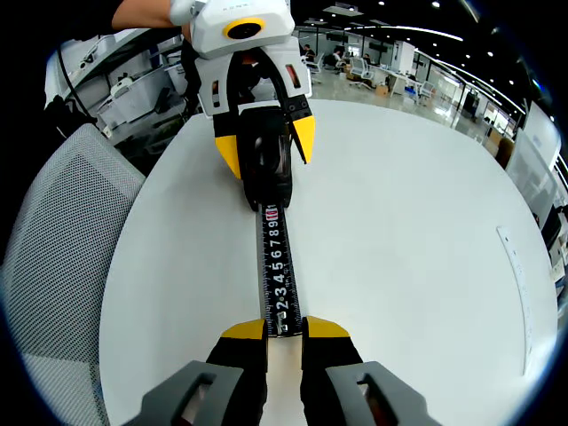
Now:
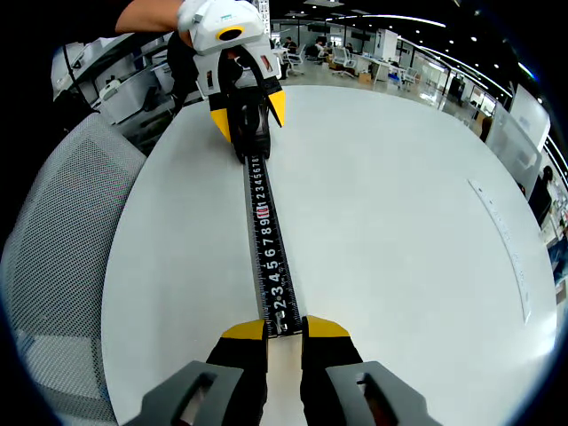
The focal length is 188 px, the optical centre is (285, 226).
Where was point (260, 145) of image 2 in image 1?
[280, 191]
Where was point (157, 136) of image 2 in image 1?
[168, 140]
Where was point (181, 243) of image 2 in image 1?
[180, 312]
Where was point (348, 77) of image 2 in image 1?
[365, 89]
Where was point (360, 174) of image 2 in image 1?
[396, 235]
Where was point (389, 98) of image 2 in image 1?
[416, 121]
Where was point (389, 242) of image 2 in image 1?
[417, 327]
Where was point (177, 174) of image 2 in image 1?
[176, 211]
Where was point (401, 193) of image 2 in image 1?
[436, 260]
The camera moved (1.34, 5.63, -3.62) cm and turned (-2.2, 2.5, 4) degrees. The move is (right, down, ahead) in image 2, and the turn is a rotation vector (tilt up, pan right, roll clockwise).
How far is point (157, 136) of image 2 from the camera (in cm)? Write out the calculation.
In image 1: (168, 140)
Lens distortion: too large to triangulate
Depth by eye ≈ 98.5 cm
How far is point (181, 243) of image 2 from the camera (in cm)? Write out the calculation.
In image 1: (180, 312)
Lens distortion: too large to triangulate
Depth by eye ≈ 16.2 cm
